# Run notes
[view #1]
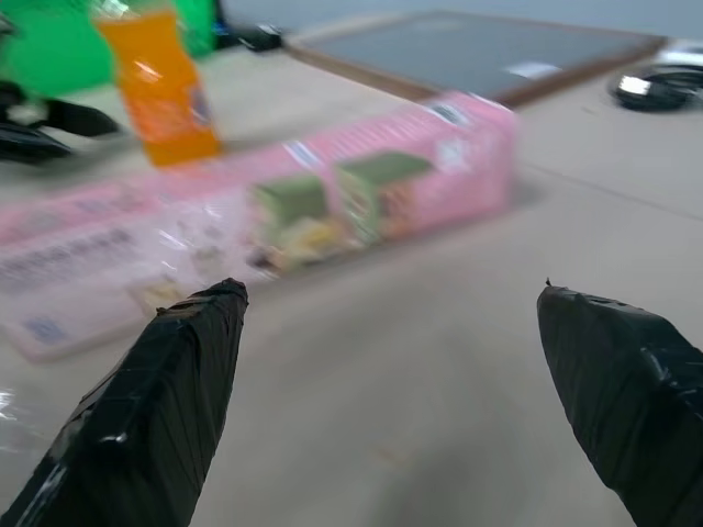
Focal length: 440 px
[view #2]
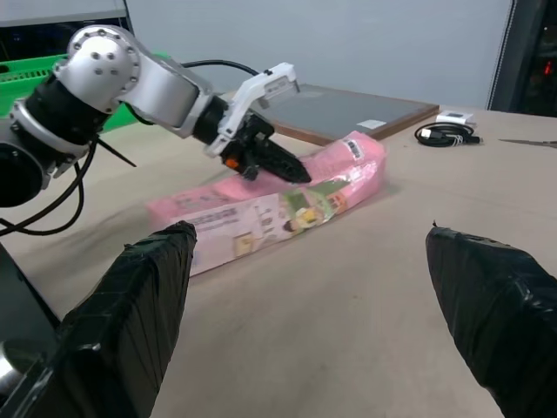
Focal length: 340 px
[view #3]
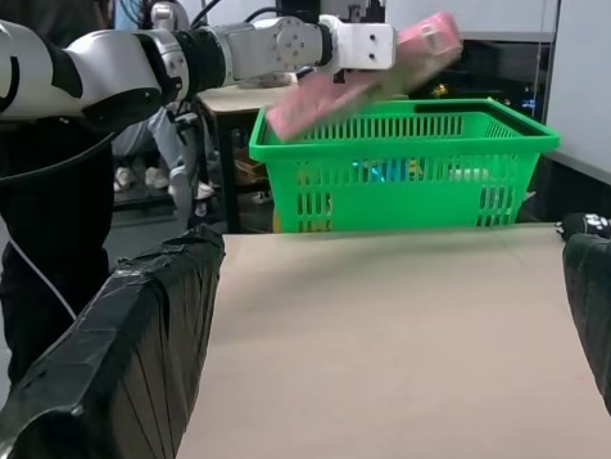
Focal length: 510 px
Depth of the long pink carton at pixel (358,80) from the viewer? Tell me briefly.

Approximately 0.549 metres.

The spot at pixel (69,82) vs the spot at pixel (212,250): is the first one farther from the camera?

yes

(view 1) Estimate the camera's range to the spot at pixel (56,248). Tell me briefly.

Close to 0.180 metres.

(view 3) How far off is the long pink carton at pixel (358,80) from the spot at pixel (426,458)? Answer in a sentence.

It's about 0.386 metres.

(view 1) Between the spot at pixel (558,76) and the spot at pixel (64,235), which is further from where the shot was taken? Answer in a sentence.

I'd go with the spot at pixel (558,76).

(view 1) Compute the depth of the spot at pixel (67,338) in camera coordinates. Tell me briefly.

About 0.195 metres.

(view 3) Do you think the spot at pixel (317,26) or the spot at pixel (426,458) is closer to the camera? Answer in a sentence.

The spot at pixel (426,458) sits closer.

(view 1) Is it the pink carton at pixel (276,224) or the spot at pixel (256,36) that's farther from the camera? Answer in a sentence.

The spot at pixel (256,36) sits farther back.

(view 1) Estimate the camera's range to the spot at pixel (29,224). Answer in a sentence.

It's roughly 0.186 metres from the lens.

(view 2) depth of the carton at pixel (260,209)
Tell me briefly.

0.330 metres.

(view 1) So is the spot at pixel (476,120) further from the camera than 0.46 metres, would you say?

no

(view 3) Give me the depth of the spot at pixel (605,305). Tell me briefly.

Close to 0.081 metres.

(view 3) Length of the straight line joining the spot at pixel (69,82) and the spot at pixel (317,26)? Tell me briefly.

About 0.250 metres, straight-line.

